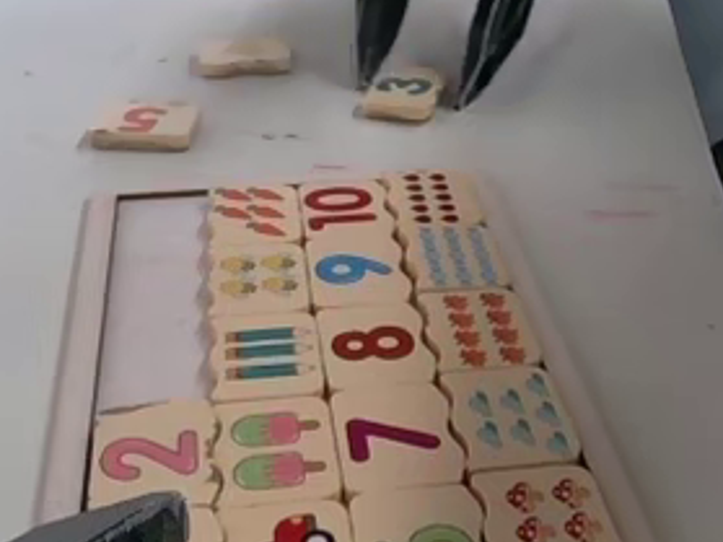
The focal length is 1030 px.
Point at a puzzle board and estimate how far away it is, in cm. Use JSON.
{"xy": [327, 359], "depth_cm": 26.1}
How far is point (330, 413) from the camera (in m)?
0.246
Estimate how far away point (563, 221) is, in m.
0.332
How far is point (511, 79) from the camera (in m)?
0.421
